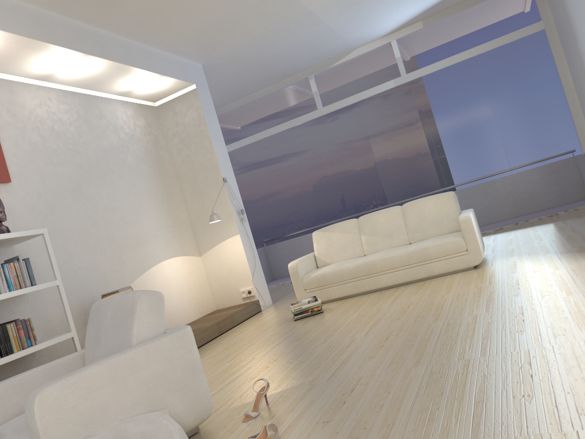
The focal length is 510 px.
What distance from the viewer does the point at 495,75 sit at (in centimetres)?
788

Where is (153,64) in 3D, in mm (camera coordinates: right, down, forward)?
(-1693, -1888, 6167)

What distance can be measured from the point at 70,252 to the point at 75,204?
0.56m

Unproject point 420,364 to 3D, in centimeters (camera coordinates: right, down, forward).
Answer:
(71, 81, 282)

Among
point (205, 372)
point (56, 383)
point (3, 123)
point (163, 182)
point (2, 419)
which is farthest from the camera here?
point (163, 182)

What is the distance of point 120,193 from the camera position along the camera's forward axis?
19.9 feet

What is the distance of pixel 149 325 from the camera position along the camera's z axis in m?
2.76

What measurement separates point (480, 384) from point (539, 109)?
657cm

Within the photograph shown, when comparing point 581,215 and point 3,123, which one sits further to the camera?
point 581,215

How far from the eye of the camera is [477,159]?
810cm

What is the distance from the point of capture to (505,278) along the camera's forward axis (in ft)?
14.3

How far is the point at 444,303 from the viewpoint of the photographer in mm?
4116

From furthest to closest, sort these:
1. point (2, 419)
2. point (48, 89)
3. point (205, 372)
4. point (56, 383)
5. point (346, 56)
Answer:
point (346, 56) → point (48, 89) → point (205, 372) → point (2, 419) → point (56, 383)

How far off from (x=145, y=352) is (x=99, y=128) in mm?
4209

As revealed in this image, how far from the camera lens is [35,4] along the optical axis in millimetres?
4640

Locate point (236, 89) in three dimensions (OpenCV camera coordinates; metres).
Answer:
(-0.98, -2.28, 8.88)

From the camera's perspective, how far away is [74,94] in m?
5.83

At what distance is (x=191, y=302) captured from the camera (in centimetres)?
671

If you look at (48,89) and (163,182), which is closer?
(48,89)

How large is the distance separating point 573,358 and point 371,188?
40.6 feet

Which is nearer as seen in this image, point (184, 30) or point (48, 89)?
point (48, 89)

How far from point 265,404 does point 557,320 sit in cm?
174

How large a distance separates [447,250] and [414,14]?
168 inches
